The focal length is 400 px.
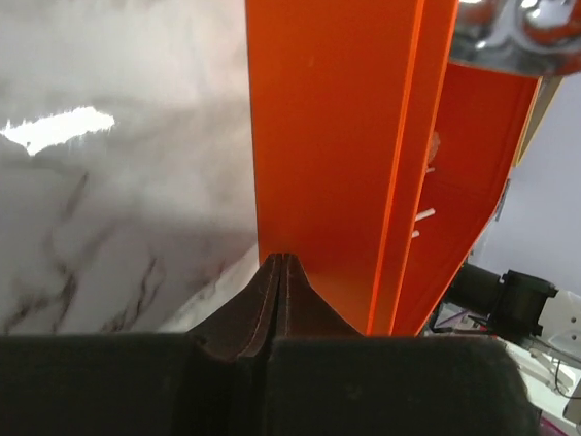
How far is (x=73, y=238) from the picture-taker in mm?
98

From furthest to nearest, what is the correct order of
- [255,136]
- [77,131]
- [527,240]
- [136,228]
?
[527,240] → [255,136] → [136,228] → [77,131]

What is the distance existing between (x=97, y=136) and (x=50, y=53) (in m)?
0.02

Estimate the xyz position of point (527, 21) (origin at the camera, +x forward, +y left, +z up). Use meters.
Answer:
(0.149, -0.091, 0.075)

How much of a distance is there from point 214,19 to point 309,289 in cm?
7.7

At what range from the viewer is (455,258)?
233 mm

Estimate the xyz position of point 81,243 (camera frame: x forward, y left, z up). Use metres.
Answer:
(0.100, 0.051, -0.006)

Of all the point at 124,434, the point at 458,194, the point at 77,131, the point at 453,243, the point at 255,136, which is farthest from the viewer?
the point at 458,194

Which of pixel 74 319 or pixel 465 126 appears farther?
pixel 465 126

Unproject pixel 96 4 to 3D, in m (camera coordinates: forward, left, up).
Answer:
(0.083, 0.040, 0.044)

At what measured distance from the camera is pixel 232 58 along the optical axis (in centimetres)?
11.8

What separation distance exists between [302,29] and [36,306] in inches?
3.75

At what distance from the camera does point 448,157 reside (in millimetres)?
280

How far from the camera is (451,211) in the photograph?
0.27 meters

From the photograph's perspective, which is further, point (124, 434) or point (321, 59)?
point (321, 59)

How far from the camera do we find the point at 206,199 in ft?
0.43

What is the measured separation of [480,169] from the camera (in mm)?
267

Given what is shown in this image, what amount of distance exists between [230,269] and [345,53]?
0.292 feet

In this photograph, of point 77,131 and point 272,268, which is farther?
point 272,268

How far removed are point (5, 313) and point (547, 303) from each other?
0.52 meters

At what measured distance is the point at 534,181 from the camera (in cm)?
71.8

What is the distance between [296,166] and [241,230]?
0.122 ft

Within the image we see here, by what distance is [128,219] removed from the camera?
4.28 inches
